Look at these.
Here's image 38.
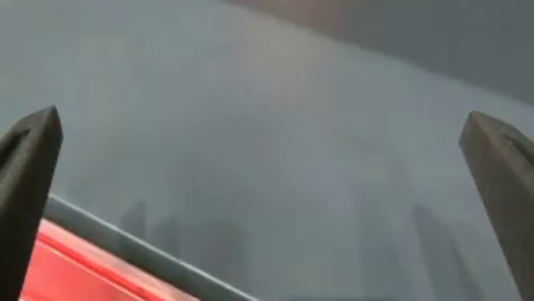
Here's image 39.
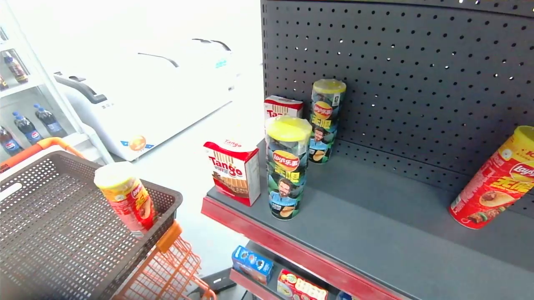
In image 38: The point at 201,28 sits 29.8 cm from the camera.
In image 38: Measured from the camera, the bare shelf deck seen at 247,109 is 26.0 cm away.
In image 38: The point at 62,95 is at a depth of 25.7 cm.
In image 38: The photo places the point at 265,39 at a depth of 29.5 cm.
